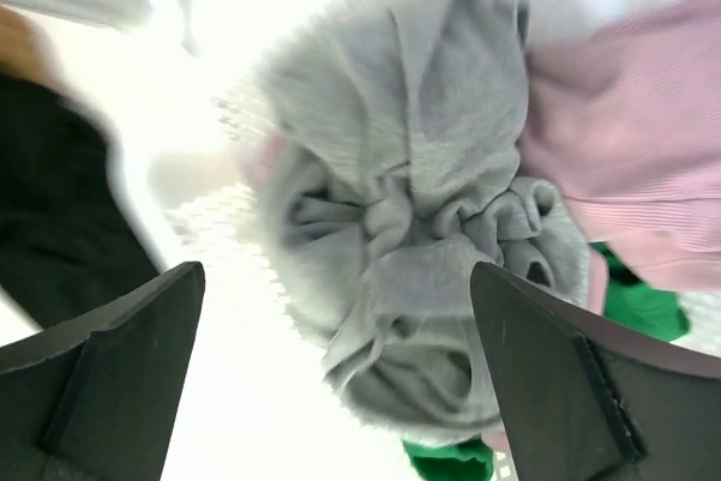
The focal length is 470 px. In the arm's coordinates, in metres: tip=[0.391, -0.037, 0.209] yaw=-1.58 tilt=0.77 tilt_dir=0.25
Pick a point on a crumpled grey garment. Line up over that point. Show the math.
Crumpled grey garment: at (433, 218)
Going straight down, the gripper lands at: (377, 230)
Gap right in the picture ≈ 0.026 m
Gap up in the picture ≈ 0.005 m
Picture right, in the arm's axes = (cos(yaw), sin(yaw)) = (cos(-1.58), sin(-1.58)) = (-0.009, -1.000)
Picture up, in the arm's axes = (-sin(yaw), cos(yaw)) = (1.000, -0.009)
Move = gap right × picture right + gap up × picture up = 0.026 × (-0.009, -1.000) + 0.005 × (1.000, -0.009) = (0.005, -0.026) m
Target = tip + move = (0.391, -0.037) + (0.005, -0.026) = (0.396, -0.063) m
Distance to move = √(0.005² + (-0.026)²) = 0.026 m
Already lined up (within 0.02 m)? 0.026 ≥ 0.02, so no
